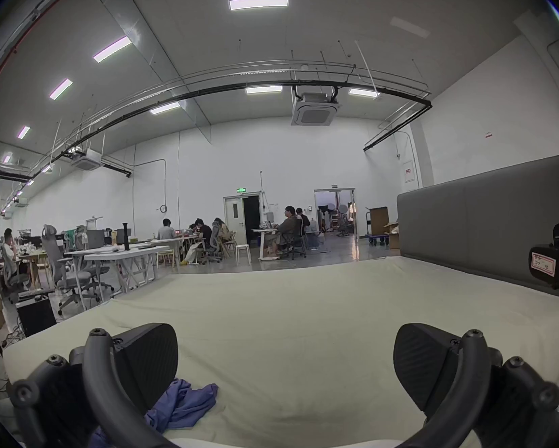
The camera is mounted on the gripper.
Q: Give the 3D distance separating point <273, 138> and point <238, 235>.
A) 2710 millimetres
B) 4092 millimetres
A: B) 4092 millimetres
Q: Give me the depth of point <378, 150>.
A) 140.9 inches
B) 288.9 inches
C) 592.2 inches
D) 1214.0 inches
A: B) 288.9 inches
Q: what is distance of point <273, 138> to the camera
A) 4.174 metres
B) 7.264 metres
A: B) 7.264 metres
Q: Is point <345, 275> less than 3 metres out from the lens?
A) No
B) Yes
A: B) Yes
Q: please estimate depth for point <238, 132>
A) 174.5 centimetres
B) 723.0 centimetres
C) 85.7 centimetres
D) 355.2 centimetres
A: B) 723.0 centimetres
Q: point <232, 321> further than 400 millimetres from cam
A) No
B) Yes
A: B) Yes
